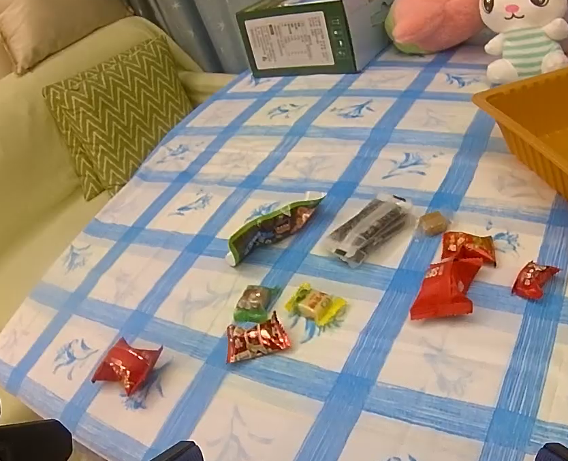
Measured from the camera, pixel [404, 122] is 62.3 cm away.
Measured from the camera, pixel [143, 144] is 146.5 cm away.
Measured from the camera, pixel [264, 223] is 49.3 cm away.
